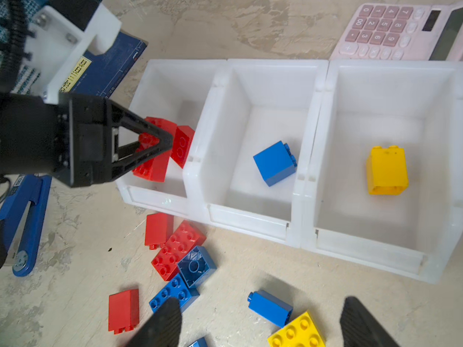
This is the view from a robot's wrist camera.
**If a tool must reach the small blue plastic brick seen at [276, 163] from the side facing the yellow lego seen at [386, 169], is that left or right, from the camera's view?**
right

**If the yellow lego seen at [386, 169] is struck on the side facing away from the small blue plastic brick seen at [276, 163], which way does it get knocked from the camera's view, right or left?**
left

